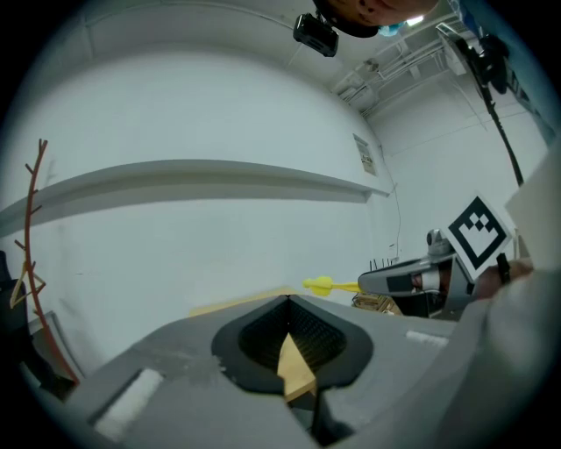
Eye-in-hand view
In this image, the depth of point (215, 273) is roughly 65 cm.
Checking point (199, 175) against point (310, 282), the farther from the camera turns out to be point (199, 175).
The vector from point (199, 175) to point (350, 245) has a length of 136 cm.
Looking through the camera, point (350, 245) is about 123 cm away.
